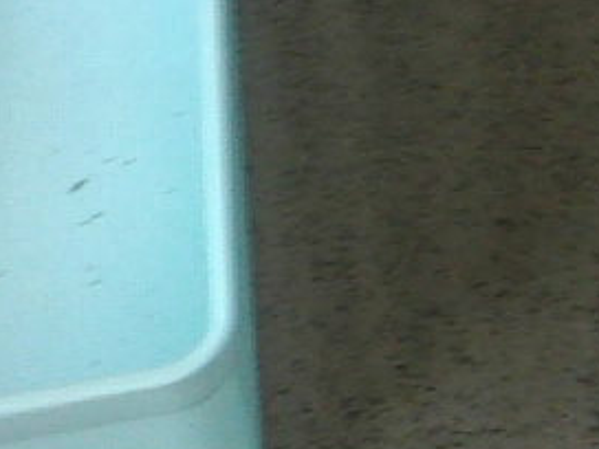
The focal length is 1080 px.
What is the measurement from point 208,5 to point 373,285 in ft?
0.357

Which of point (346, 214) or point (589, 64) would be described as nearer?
point (346, 214)

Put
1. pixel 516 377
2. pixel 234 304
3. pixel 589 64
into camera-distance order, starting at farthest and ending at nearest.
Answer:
pixel 589 64, pixel 516 377, pixel 234 304

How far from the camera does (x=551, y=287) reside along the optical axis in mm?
340

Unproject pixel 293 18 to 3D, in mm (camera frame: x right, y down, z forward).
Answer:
(-2, -83, 440)

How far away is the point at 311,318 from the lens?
1.145ft

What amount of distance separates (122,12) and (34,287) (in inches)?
5.31

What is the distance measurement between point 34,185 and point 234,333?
0.194 meters

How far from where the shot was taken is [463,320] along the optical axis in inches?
13.33

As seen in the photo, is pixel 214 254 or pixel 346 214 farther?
pixel 346 214

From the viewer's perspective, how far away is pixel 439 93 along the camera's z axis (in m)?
0.402

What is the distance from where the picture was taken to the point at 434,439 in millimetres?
315

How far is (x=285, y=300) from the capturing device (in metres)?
0.355

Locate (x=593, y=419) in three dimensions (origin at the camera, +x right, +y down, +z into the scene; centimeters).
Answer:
(8.6, 5.7, 30.9)

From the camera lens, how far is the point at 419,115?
397 millimetres

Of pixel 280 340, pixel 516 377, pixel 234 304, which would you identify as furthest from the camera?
pixel 280 340

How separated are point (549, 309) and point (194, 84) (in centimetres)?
16.6

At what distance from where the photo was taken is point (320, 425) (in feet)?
1.062

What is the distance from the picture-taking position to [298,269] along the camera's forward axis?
362 mm

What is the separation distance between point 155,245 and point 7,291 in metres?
0.049

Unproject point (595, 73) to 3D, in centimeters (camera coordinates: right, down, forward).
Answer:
(11.0, -5.7, 39.5)

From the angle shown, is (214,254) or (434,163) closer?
(214,254)

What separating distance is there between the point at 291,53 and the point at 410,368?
152 millimetres
